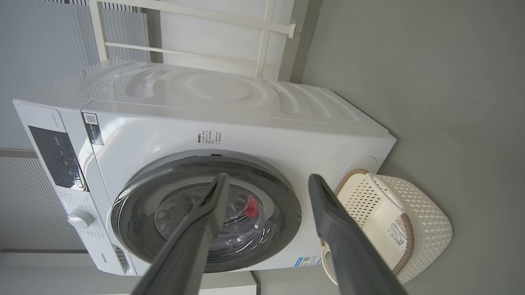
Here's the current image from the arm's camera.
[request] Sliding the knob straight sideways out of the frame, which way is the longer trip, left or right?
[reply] right
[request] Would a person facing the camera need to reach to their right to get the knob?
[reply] yes
